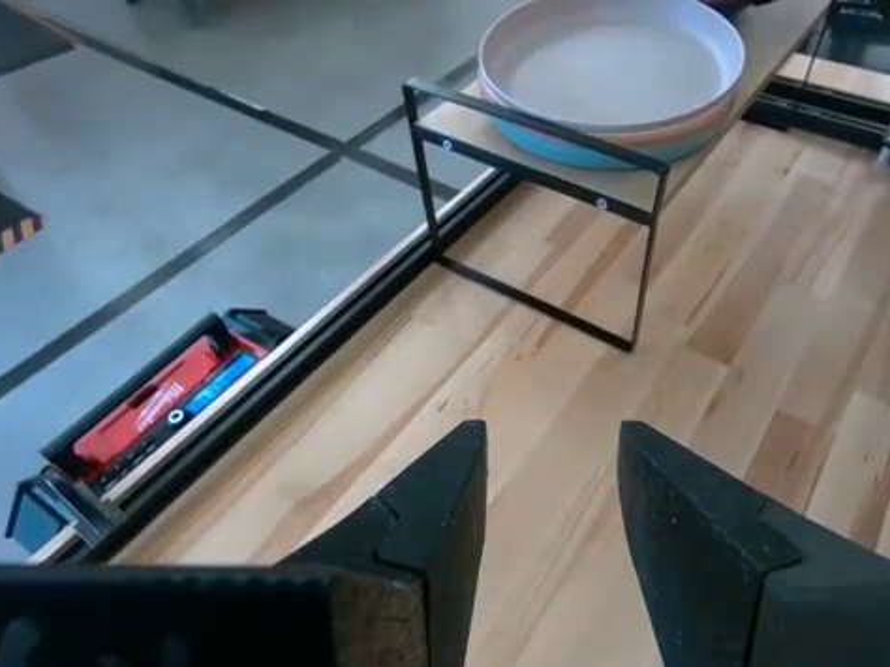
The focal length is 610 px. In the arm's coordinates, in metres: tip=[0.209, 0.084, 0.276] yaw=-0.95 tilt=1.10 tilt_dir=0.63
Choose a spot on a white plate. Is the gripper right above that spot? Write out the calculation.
White plate: at (603, 64)
Going straight down, the gripper lands: below the picture
Gap right in the picture ≈ 0.060 m
Gap up in the picture ≈ 0.396 m
Picture right, in the arm's axes = (cos(yaw), sin(yaw)) = (cos(-0.95), sin(-0.95)) = (0.582, -0.813)
Picture up, in the arm's axes = (-sin(yaw), cos(yaw)) = (0.813, 0.582)
Move = gap right × picture right + gap up × picture up = 0.060 × (0.582, -0.813) + 0.396 × (0.813, 0.582) = (0.357, 0.182) m
New position = tip + move = (0.209, 0.084) + (0.357, 0.182) = (0.566, 0.266) m
Length of the move = √(0.357² + 0.182²) = 0.401 m
Lined up (within 0.02 m)? 0.401 ≥ 0.02, so no
